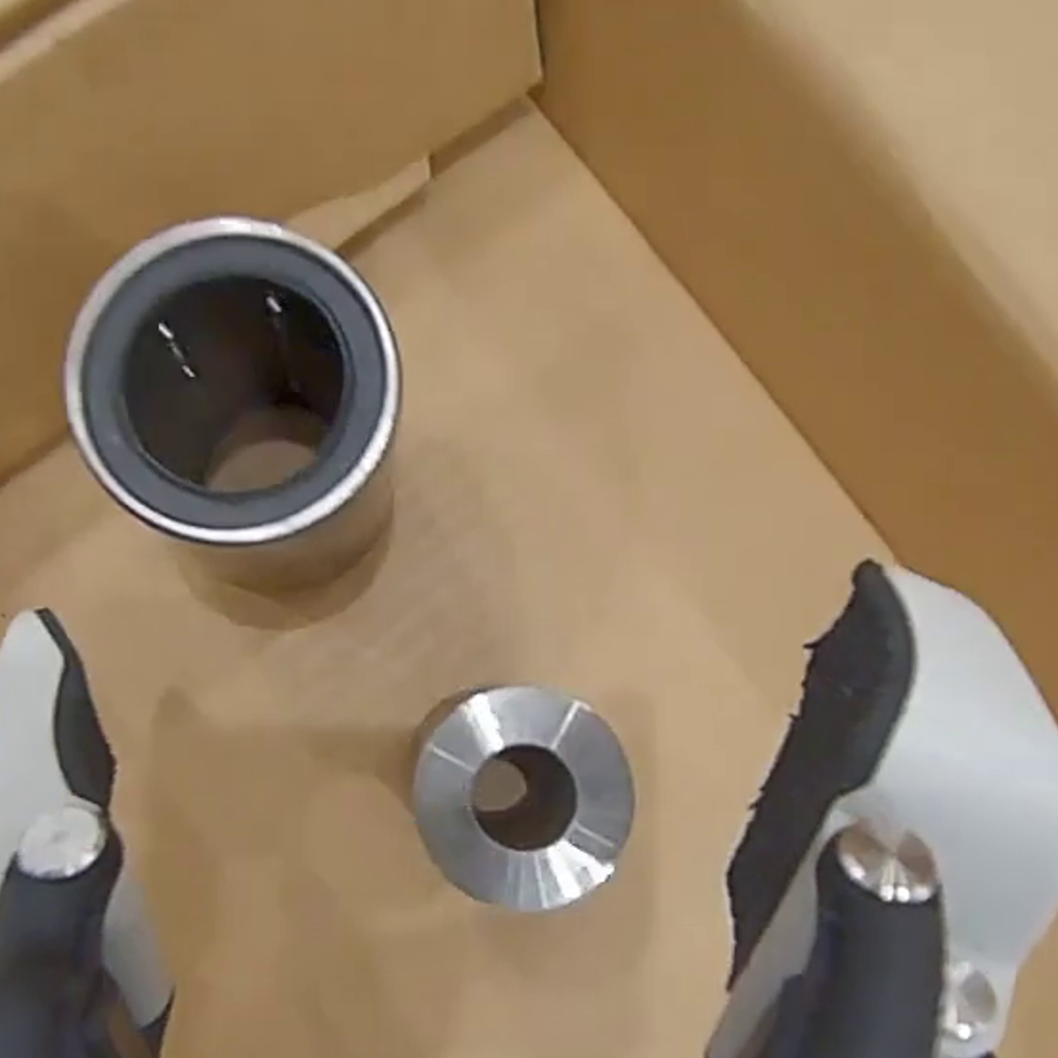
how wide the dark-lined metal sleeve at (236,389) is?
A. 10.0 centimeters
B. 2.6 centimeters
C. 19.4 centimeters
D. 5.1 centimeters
D
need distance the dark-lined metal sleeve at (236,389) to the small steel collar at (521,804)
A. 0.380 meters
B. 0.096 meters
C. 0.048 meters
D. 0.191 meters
B
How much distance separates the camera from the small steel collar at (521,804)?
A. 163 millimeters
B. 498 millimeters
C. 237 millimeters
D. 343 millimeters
A
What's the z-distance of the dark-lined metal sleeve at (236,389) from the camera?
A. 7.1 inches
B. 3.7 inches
A
